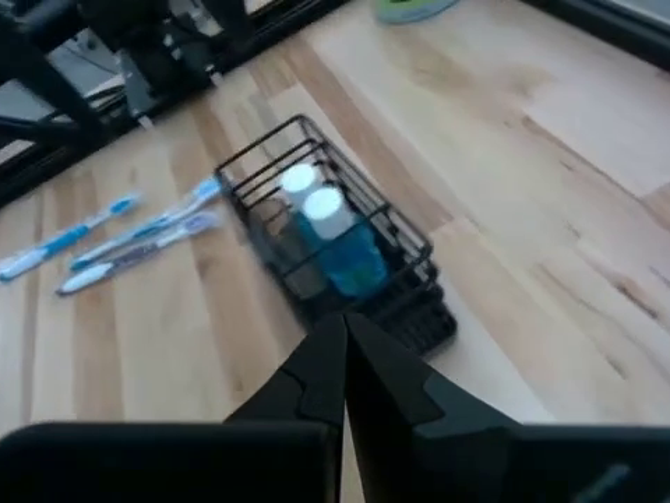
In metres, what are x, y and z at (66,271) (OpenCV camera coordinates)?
(-0.282, 0.021, 0.453)

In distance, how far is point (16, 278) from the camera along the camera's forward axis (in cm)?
47.6

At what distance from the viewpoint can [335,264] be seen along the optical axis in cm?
28.1

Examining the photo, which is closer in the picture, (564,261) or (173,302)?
(564,261)

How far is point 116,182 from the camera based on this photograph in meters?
0.519

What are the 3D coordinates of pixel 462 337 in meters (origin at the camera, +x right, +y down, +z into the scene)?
(0.080, 0.054, 0.294)

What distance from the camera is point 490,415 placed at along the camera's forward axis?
6.3 centimetres

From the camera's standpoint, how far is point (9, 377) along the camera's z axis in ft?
1.296

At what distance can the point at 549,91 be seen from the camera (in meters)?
0.389

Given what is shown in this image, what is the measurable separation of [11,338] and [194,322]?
0.703 feet

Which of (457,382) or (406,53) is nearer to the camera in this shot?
(457,382)

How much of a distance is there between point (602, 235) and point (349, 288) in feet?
0.545

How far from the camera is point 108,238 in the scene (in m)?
0.461

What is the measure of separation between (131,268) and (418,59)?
13.94 inches

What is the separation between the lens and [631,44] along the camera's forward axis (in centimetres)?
38.0

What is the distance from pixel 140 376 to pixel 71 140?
364 mm

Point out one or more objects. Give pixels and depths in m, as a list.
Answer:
- caddy (335, 243): 0.265 m
